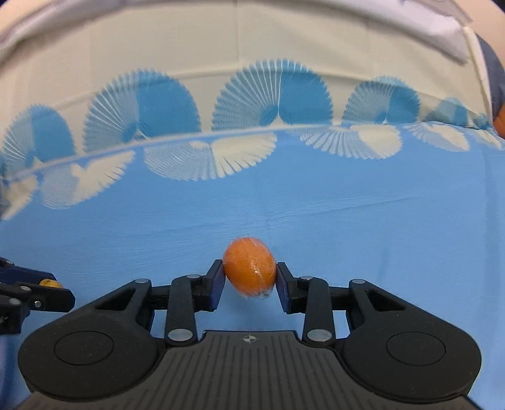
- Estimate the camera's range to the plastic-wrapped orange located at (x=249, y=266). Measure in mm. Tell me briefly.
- Maybe 120 millimetres.
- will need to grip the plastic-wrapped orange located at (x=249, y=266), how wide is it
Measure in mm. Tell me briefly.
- Something like 29 millimetres.
